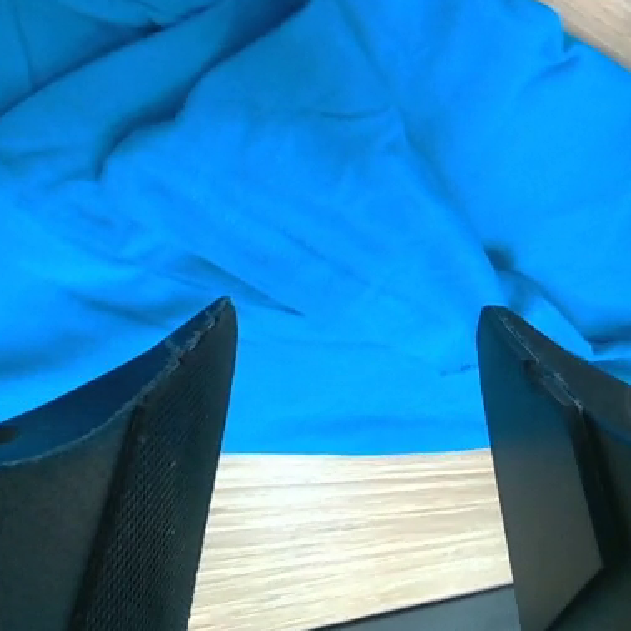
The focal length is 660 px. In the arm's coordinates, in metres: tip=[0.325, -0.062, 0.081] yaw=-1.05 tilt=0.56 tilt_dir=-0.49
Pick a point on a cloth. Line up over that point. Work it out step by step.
Cloth: pixel (165, 74)
Where the gripper would land: (263, 191)
Offset right in the picture ≈ -0.022 m
Offset up in the picture ≈ 0.040 m
Picture right, in the arm's axes = (cos(yaw), sin(yaw)) = (cos(-1.05), sin(-1.05)) = (0.498, -0.867)
Picture up, in the arm's axes = (-sin(yaw), cos(yaw)) = (0.867, 0.498)
Move = offset right · picture right + offset up · picture up = -0.022 · (0.498, -0.867) + 0.040 · (0.867, 0.498) = (0.024, 0.039) m
Goal = tip + move = (0.325, -0.062) + (0.024, 0.039) = (0.349, -0.023) m
Length of the move = √(0.024² + 0.039²) = 0.046 m
Already lined up (within 0.02 m)? 0.046 ≥ 0.02, so no
